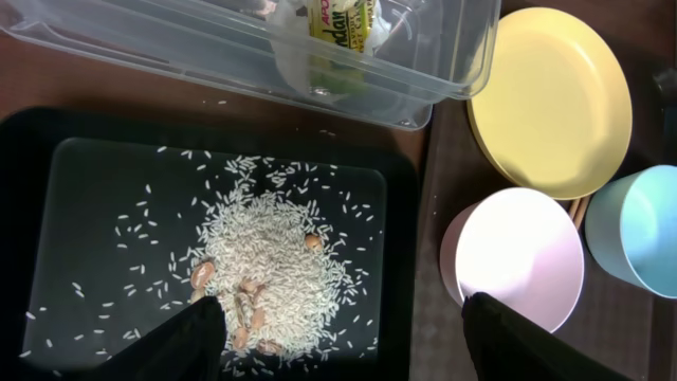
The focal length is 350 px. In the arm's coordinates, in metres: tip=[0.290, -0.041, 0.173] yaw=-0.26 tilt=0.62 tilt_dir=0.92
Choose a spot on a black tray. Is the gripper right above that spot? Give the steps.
Black tray: pixel (80, 162)
Spot straight below the gripper: (278, 257)
Gap right in the image: about -0.140 m
Gap up in the image: about 0.067 m
Image right, in the arm's axes = (cos(yaw), sin(yaw)) = (cos(-0.26), sin(-0.26)) = (0.966, -0.257)
Image up, in the arm's axes = (-sin(yaw), cos(yaw)) = (0.257, 0.966)
Move = gap right * image right + gap up * image up = -0.140 * (0.966, -0.257) + 0.067 * (0.257, 0.966) = (-0.118, 0.101) m
Goal = tip + move = (0.290, -0.041) + (-0.118, 0.101) = (0.172, 0.060) m
Distance to move = sqrt((-0.118)^2 + 0.101^2) = 0.155 m
Lined up (within 0.02 m)? 0.155 >= 0.02, so no
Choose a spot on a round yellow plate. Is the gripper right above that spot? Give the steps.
Round yellow plate: pixel (551, 110)
Spot straight below the gripper: (278, 257)
Gap right in the image: about 0.266 m
Gap up in the image: about 0.142 m
Image right, in the arm's axes = (cos(yaw), sin(yaw)) = (cos(-0.26), sin(-0.26)) = (0.966, -0.257)
Image up, in the arm's axes = (-sin(yaw), cos(yaw)) = (0.257, 0.966)
Move = gap right * image right + gap up * image up = 0.266 * (0.966, -0.257) + 0.142 * (0.257, 0.966) = (0.293, 0.069) m
Goal = tip + move = (0.290, -0.041) + (0.293, 0.069) = (0.583, 0.028) m
Distance to move = sqrt(0.293^2 + 0.069^2) = 0.301 m
Lined up (within 0.02 m)? 0.301 >= 0.02, so no
